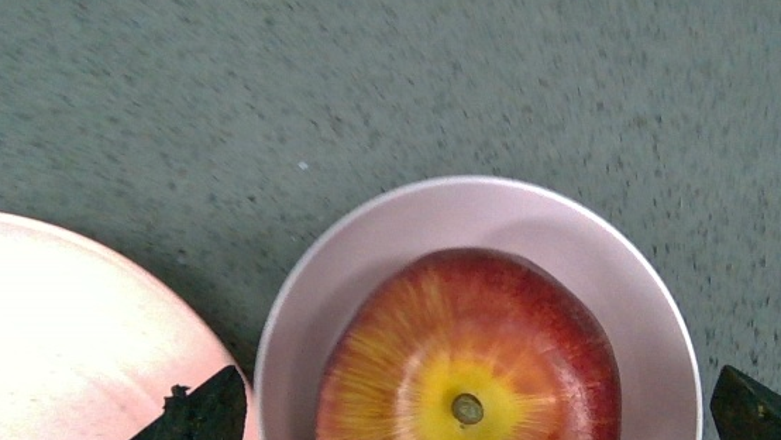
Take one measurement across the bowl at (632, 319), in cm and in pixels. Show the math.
Real span ~ 11.3 cm
Edges: (255, 395), (701, 395)
Apparent span = 701 - 255 = 446 px
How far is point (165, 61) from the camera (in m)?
0.220
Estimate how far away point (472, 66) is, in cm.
23.4
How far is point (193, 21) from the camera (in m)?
0.227
